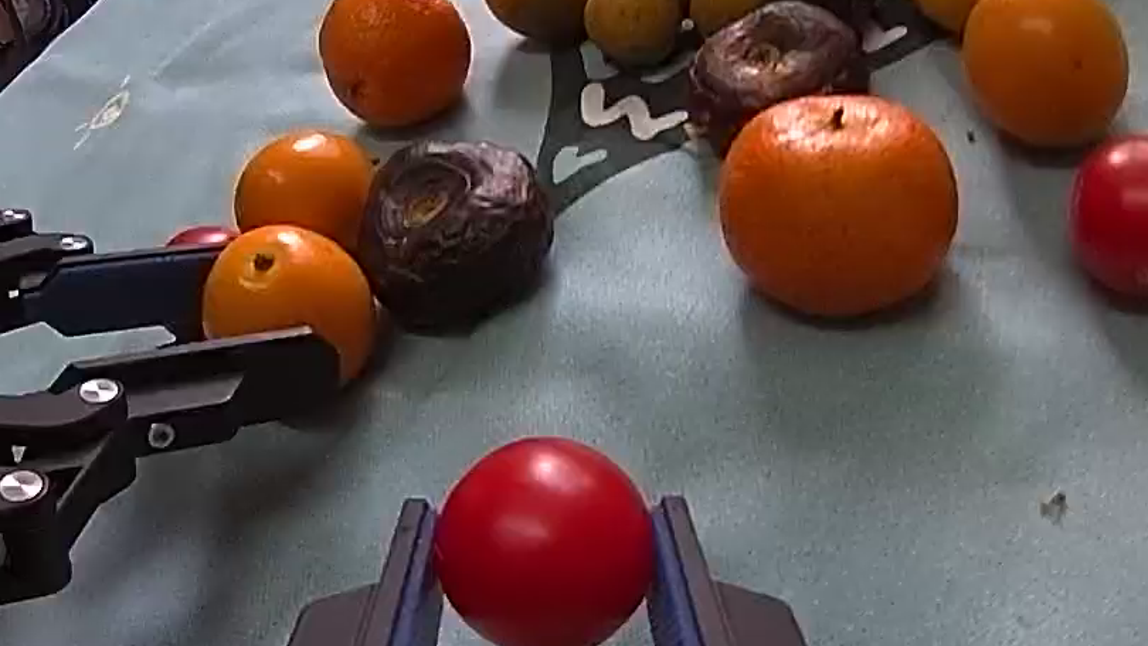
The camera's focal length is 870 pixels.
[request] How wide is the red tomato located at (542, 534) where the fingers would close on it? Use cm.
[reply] 2.8 centimeters
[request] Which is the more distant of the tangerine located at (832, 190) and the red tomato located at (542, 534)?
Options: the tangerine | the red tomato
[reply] the tangerine
